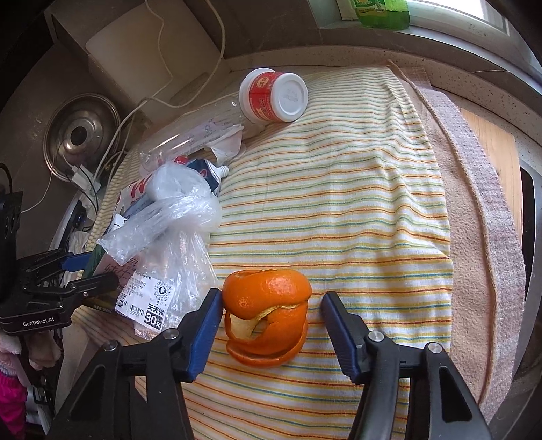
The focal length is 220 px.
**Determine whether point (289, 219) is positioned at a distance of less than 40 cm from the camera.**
yes

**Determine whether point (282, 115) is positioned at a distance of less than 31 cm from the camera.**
yes

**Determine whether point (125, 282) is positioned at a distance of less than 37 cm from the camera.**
yes

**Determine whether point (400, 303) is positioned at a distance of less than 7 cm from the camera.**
no

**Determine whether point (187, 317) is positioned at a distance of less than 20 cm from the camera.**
yes

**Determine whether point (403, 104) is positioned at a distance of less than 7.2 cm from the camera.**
no

